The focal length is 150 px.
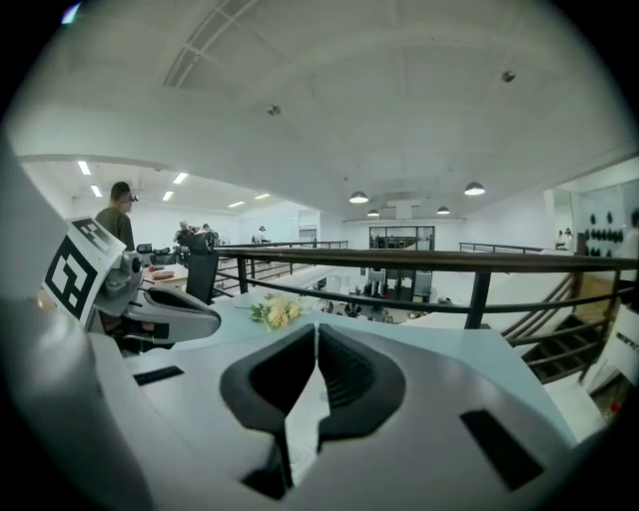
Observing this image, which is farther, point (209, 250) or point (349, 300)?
point (209, 250)

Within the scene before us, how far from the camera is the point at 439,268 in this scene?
0.48m

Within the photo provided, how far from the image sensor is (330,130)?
2.67 meters

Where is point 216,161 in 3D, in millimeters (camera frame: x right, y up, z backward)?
(-1801, 1578, -2047)

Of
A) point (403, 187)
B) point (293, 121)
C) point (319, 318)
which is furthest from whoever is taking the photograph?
point (403, 187)

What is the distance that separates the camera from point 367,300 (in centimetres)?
64.7

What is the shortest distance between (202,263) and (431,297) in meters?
7.42

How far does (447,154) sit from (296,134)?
3765 mm

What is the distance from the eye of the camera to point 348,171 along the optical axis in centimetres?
421.3

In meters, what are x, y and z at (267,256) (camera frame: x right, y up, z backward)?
(-0.320, -0.025, -0.867)

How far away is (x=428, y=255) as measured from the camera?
1.623 ft

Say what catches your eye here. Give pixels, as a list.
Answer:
- wipe (302, 420)

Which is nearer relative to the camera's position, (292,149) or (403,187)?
(292,149)

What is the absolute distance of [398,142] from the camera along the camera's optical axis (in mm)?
2818

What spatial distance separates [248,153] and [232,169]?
0.45 meters

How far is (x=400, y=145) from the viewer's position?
9.528ft

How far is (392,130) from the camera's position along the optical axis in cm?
249.7

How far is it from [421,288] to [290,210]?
6.65 meters
